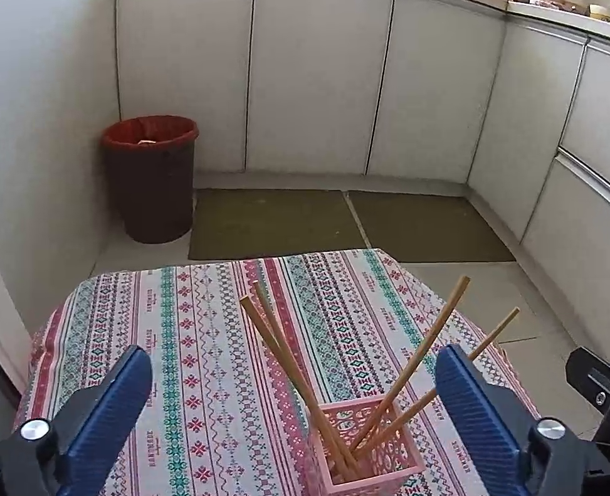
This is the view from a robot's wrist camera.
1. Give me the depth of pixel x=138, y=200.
938 millimeters.
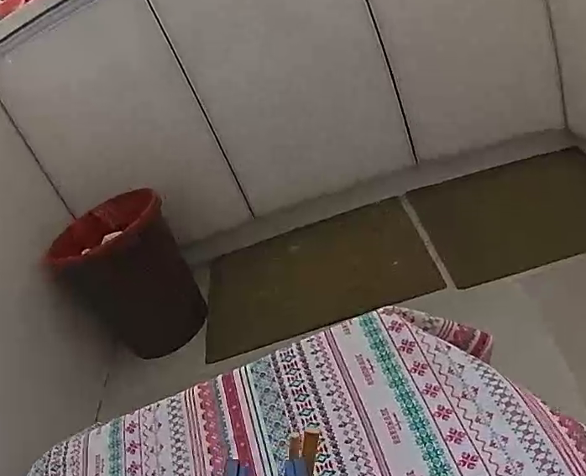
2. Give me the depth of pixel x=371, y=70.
1072 millimeters.
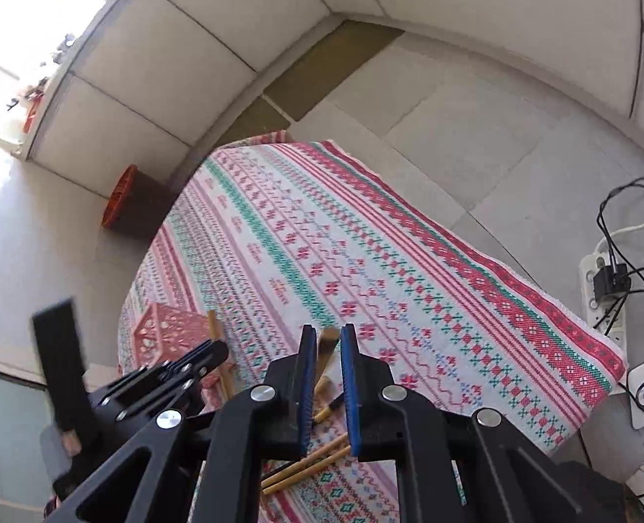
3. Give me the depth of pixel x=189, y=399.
153 millimeters.
